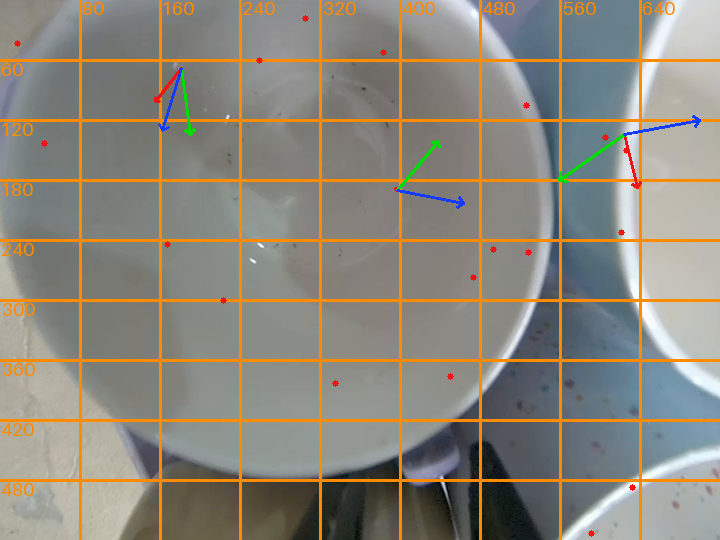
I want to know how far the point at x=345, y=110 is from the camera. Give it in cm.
13.3 cm

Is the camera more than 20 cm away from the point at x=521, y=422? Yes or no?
no

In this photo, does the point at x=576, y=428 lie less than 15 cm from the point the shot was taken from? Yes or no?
yes

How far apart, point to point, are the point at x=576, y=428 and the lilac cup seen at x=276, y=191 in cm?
10.7 cm

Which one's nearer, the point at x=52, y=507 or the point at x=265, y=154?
the point at x=265, y=154

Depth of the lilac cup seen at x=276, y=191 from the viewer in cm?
14.1 cm

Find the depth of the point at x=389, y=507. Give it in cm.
11.3 cm

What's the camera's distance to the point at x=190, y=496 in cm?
12.3 cm

